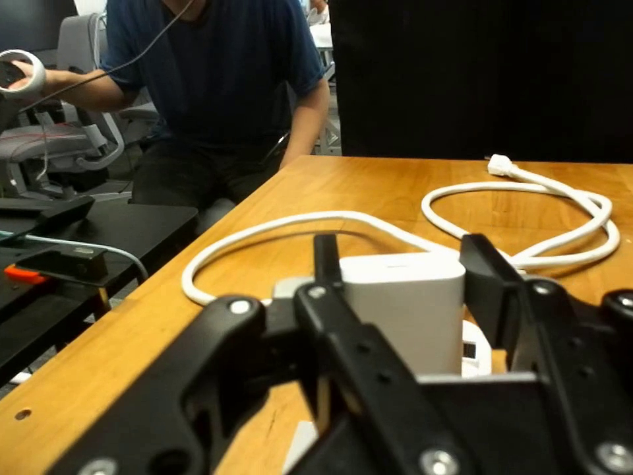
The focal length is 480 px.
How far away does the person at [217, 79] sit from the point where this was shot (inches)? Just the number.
39.4
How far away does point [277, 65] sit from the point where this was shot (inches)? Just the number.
40.5
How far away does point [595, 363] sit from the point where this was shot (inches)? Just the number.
3.5
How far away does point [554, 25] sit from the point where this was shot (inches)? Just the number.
28.5
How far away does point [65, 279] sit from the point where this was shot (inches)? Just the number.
16.3
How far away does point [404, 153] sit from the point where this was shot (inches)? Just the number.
35.1
